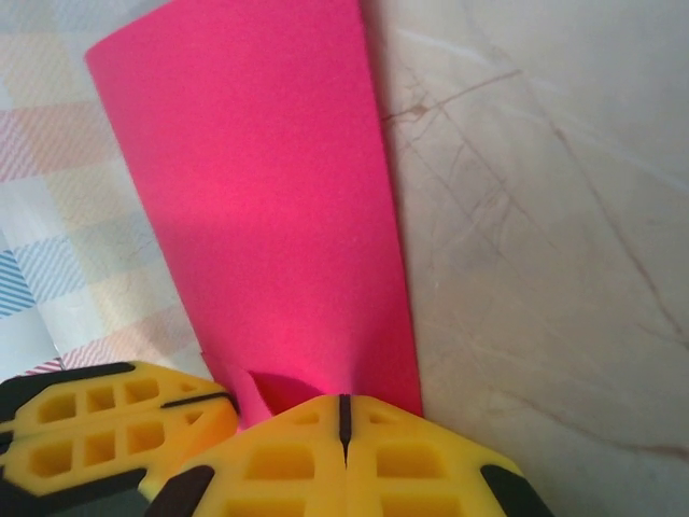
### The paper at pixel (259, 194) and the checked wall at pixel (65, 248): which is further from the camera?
The farther one is the checked wall.

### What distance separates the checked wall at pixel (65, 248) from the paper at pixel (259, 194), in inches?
Roughly 9.7in in a straight line.

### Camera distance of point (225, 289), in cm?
It's about 11.9cm away.

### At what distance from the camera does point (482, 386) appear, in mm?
It's about 69mm away.

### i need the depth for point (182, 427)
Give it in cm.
13.2cm.

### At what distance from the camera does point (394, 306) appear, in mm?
I'd say 76mm.

